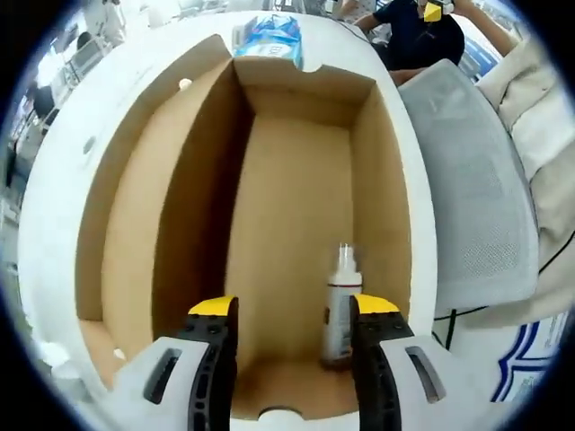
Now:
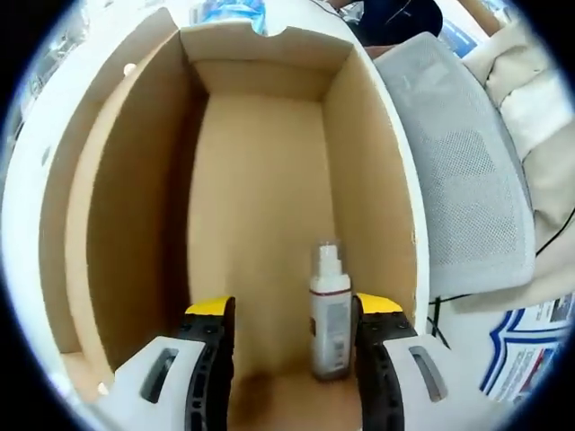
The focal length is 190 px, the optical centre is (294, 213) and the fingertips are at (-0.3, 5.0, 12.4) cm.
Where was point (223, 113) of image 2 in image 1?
[266, 132]
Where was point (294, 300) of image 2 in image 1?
[312, 292]
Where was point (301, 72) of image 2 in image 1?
[332, 102]
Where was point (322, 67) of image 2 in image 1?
[350, 100]
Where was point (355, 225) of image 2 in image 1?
[369, 232]
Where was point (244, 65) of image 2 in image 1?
[286, 93]
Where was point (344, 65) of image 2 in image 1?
[367, 98]
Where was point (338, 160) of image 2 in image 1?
[360, 179]
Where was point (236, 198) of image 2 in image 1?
[274, 207]
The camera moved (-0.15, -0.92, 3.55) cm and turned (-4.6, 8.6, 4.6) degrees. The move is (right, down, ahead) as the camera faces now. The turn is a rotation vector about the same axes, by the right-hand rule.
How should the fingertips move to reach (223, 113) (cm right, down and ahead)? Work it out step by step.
Same point in image 1: (266, 132)
Lens distortion: too large to triangulate
Depth ~ 16.1 cm
Right of the camera ~ -7.1 cm
Down from the camera ~ -10.0 cm
Offset = (right, down, depth) - fingertips = (-7.1, -10.0, 16.1) - (-0.3, 5.0, 12.4) = (-6.8, -15.0, 3.7) cm
If I closed now, would that point be between the fingertips? no
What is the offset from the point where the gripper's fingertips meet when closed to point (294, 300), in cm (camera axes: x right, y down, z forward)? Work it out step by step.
Same point in image 1: (312, 292)
Lens distortion: small
With the camera's turn undone = (312, 292) rotated by (4.6, -8.6, -4.6) degrees = (289, 274)
Shift in y = 274 - 300 = -26 px
Pixels from centre = 274 - 213 = 61 px
Depth = (focal length * move down - pixels from centre * move ahead) / shift = (190 * (-0.92) - 61 * 3.55) / (-26) = (-174.8 - 216.55) / (-26) = -391.35 / (-26) = 15.1 cm
Right of the camera ~ 0.0 cm
Down from the camera ~ 7.5 cm
Offset = (right, down, depth) - fingertips = (0.0, 7.5, 15.1) - (-0.3, 5.0, 12.4) = (0.3, 2.5, 2.7) cm
If I closed now, would that point be between the fingertips? no
